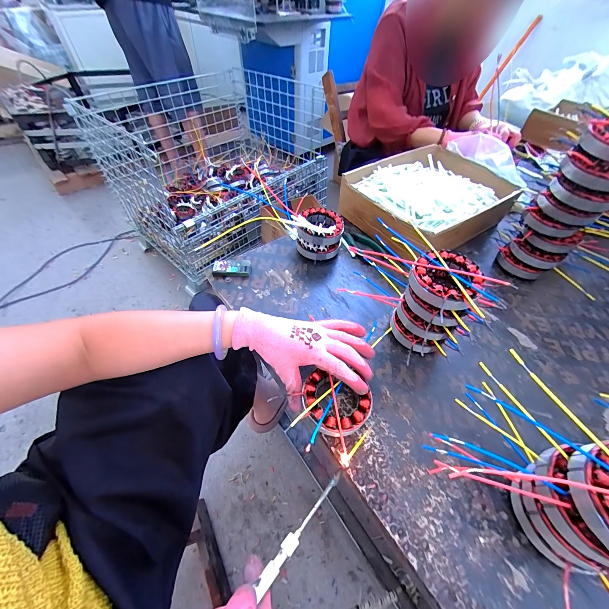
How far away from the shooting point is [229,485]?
778mm

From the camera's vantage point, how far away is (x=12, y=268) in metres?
1.338

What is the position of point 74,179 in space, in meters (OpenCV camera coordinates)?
(-1.548, -0.840, 1.847)

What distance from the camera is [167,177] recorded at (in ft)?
4.905

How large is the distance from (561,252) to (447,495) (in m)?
0.443

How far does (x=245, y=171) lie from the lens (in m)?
1.314

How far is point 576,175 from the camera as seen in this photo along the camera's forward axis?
0.398 metres

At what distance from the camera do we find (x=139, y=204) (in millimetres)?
1191

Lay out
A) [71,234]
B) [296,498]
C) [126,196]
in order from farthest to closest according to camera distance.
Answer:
[71,234] > [126,196] > [296,498]

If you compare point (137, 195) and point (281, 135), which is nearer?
point (137, 195)

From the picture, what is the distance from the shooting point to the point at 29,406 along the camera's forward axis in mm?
897

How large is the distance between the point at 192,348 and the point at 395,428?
27.7cm

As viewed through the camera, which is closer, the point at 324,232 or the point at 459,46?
the point at 324,232

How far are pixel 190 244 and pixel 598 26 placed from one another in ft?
6.764

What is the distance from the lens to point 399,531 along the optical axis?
0.941ft

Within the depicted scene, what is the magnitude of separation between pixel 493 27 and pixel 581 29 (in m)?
1.031

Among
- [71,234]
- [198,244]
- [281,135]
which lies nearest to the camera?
[198,244]

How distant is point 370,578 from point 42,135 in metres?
2.616

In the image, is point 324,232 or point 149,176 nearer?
point 324,232

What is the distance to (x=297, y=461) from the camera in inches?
32.16

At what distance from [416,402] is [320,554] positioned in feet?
1.950

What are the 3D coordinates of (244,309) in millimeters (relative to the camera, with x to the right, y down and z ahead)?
(-77, 6, 352)

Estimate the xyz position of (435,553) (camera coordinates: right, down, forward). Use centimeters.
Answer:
(13.2, 25.1, 27.7)
